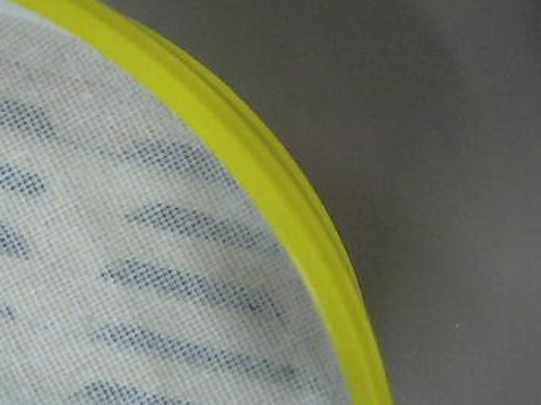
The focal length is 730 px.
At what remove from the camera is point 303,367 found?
0.562ft

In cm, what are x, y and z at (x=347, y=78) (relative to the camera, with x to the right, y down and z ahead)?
(2.7, -4.4, 25.8)

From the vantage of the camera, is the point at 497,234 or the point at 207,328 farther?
the point at 497,234

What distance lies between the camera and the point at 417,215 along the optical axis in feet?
0.849

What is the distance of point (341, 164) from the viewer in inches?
10.20

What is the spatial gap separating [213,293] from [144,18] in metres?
0.125

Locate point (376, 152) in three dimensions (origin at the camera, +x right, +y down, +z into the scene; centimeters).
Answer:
(3.8, -1.8, 25.8)

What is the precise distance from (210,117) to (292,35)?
13.7cm

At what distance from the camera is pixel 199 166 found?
17.1 centimetres

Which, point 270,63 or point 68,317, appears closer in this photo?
point 68,317

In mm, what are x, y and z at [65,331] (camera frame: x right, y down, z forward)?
(-50, 32, 184)

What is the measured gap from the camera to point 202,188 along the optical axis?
0.566 feet

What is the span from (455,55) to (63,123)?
14.3cm

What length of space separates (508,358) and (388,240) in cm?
6.1

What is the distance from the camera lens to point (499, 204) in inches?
10.13

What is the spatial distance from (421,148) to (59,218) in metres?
0.132

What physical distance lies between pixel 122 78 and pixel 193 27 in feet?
0.318

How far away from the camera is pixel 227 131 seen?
0.130m

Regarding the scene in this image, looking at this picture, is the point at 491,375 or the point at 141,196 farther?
the point at 491,375

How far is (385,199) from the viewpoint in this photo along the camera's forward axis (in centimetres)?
25.9

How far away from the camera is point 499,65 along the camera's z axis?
0.255m
